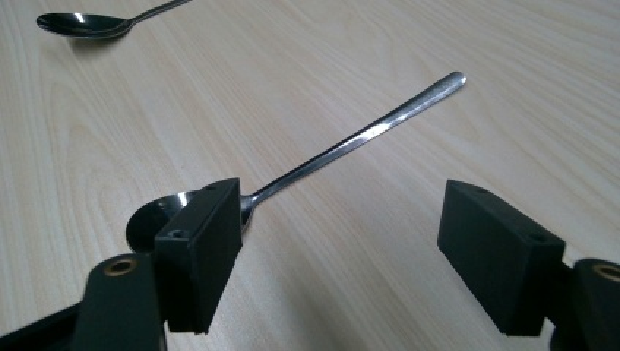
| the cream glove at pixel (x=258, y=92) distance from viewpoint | can't see any cream glove |
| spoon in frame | yes |
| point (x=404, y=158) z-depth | 0.16 m |
